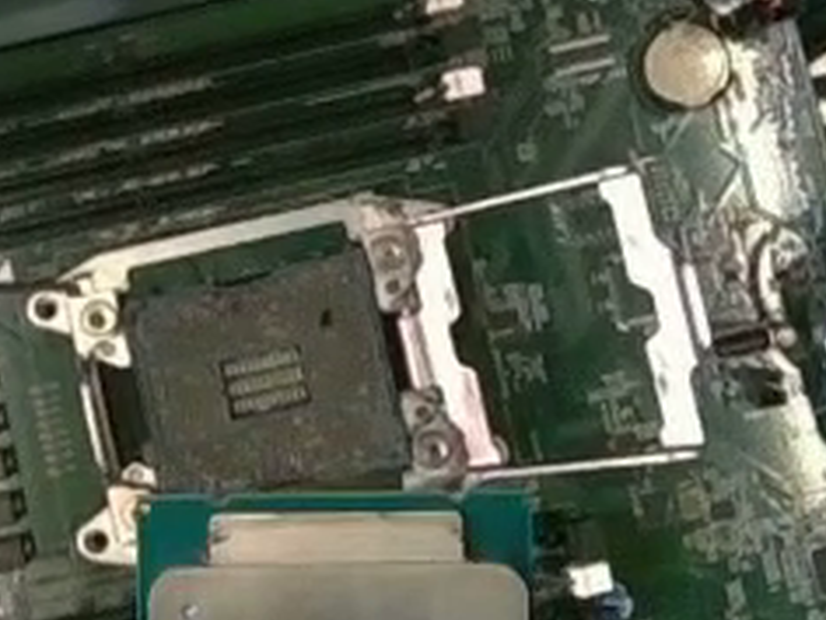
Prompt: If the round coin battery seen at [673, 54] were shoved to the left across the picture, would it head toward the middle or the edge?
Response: the middle

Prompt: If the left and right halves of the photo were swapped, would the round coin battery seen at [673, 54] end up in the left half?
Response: yes

